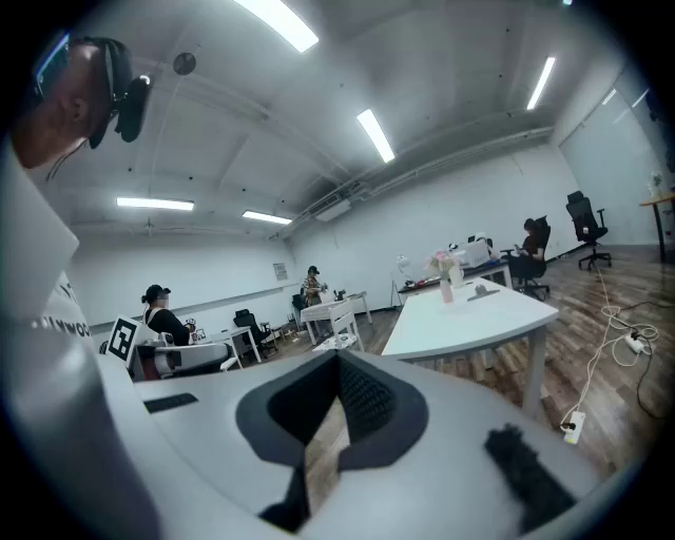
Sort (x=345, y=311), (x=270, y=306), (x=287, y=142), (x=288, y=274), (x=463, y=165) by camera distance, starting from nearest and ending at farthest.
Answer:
(x=345, y=311)
(x=287, y=142)
(x=463, y=165)
(x=270, y=306)
(x=288, y=274)

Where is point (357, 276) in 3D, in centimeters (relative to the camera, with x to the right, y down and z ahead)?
(47.1, 15.7, 433.1)

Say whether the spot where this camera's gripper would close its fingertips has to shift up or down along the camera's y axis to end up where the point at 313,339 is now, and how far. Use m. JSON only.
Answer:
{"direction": "down", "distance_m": 1.339}

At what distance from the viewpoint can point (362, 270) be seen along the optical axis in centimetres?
423.7

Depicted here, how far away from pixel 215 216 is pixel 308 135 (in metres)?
2.884

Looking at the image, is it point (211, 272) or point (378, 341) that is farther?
point (211, 272)

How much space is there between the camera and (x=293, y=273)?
212.77 inches

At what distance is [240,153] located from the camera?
2.054 metres

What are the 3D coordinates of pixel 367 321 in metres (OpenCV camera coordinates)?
(0.655, 1.185, 3.637)

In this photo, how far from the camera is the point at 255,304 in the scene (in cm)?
396.7

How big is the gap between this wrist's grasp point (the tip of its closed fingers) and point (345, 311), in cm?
157.4

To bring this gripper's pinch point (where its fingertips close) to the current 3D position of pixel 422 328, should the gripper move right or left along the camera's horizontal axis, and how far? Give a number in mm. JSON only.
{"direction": "right", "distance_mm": 361}

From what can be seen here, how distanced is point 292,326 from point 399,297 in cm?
312.8

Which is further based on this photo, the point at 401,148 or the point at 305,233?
the point at 305,233

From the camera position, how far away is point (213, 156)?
185.1 cm

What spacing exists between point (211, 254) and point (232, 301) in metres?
1.266

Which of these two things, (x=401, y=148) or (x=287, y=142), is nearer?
(x=287, y=142)

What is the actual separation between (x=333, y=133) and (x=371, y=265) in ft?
10.091

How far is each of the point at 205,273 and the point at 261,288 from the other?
1.535 metres

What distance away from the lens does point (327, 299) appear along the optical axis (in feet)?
10.450

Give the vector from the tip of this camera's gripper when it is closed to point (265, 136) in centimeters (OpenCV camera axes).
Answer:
(-117.9, -219.6, 183.7)

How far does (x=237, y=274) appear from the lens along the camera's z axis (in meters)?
3.755

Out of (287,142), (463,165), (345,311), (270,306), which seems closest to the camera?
(345,311)

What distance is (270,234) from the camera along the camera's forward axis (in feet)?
15.666

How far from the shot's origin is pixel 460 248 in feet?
5.054

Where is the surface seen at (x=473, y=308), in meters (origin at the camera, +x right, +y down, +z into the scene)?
(0.596, 0.167, 0.580)

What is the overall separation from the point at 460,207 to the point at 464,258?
2.311 meters
